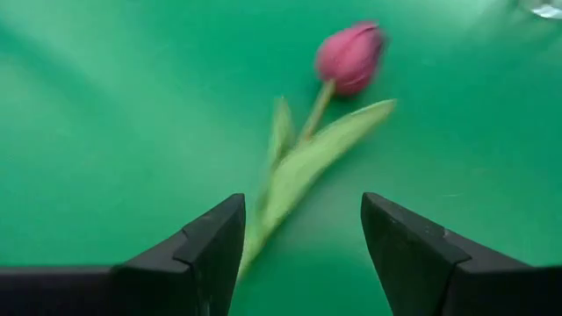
the pink tulip seen at x=349, y=57 L/R of the fingertips: right
up/down move to align with the pink tulip seen at x=349, y=57 (tool frame) (millimetres; count up as positive): 53
end effector advance needed to reach the pink tulip seen at x=349, y=57 (millimetres): 81
